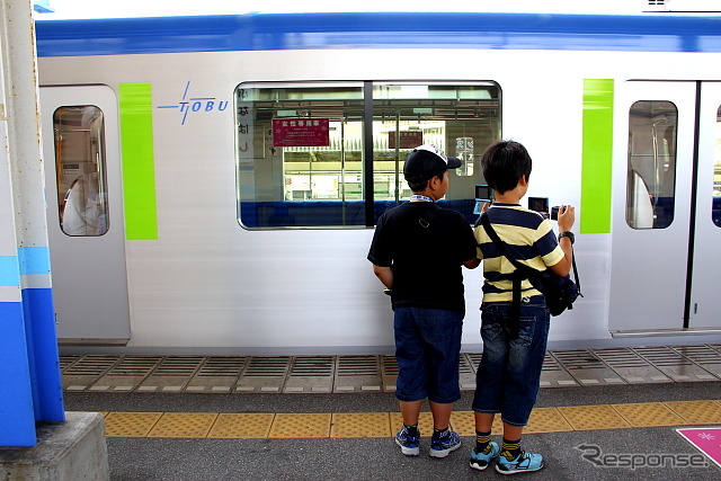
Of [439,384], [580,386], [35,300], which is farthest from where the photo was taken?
[580,386]

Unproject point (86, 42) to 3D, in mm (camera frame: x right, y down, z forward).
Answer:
(-2122, -1534, 4074)

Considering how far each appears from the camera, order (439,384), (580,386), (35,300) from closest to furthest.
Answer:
(35,300) < (439,384) < (580,386)

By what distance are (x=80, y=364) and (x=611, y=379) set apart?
4.03 m

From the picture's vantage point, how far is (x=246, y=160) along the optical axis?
414cm

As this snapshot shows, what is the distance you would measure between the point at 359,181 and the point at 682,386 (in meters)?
2.71

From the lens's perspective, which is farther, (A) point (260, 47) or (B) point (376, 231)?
(A) point (260, 47)

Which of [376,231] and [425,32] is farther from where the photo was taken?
[425,32]

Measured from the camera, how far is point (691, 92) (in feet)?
13.9

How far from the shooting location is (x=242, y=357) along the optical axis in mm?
4242

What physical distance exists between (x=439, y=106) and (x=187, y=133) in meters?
1.97

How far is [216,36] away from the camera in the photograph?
13.1 feet

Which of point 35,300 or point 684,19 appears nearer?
point 35,300

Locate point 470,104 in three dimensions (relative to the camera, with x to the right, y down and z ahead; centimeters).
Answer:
(86, -106, 411)

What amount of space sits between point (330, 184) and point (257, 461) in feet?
7.01

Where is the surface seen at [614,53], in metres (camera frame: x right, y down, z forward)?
(1.98, -1.46, 4.10)

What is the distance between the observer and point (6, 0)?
6.94 feet

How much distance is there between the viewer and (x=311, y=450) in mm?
2900

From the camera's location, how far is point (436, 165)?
264 cm

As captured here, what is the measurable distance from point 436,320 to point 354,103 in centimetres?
209

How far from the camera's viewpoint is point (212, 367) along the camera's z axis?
13.3 ft

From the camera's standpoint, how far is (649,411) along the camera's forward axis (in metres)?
3.28

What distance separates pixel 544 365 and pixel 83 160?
157 inches
